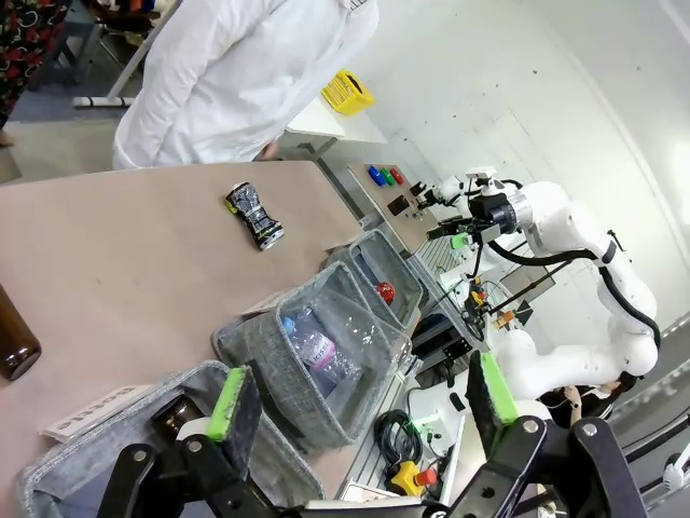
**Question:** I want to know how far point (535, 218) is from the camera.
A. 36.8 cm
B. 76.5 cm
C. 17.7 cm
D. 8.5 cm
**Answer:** B

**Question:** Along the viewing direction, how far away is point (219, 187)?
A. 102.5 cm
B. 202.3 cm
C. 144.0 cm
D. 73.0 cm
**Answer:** D

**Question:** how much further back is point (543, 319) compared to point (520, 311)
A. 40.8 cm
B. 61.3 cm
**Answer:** B

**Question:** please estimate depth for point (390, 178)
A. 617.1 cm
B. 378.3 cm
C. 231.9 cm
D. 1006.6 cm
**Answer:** C

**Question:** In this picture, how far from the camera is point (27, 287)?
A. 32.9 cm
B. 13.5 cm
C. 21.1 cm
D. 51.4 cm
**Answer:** A

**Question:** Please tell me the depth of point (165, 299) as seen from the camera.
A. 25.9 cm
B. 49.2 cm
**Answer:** B

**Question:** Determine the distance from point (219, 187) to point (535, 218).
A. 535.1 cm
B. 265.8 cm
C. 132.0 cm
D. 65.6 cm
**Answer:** D

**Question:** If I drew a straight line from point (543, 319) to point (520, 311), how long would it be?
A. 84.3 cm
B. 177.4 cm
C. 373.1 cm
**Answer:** A

